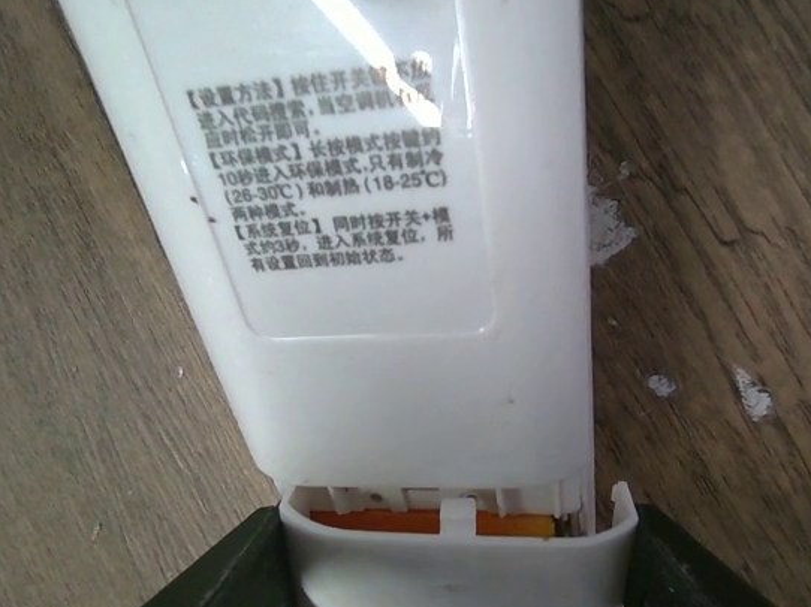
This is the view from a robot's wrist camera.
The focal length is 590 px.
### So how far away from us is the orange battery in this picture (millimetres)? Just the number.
85

